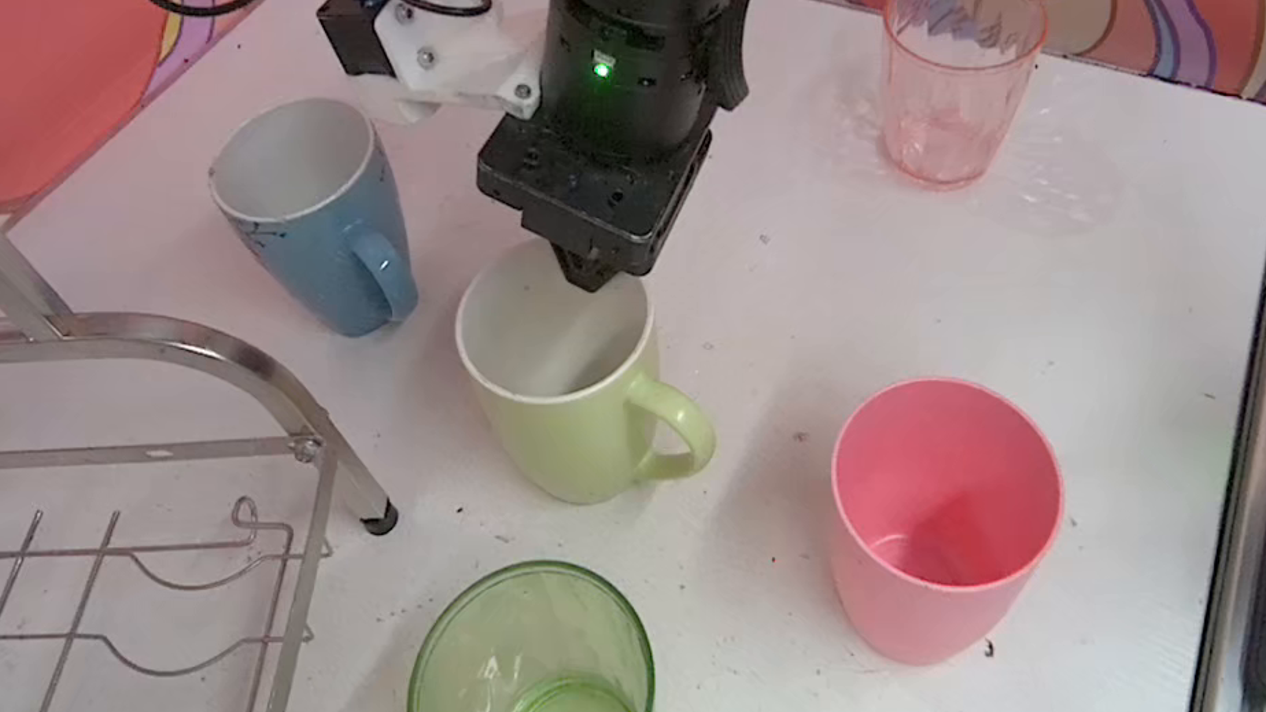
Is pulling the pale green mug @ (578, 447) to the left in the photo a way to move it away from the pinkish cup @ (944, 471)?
Yes
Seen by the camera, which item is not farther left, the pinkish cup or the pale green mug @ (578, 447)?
The pinkish cup
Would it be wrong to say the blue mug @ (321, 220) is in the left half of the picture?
No
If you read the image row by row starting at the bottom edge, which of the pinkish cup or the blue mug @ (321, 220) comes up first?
The pinkish cup
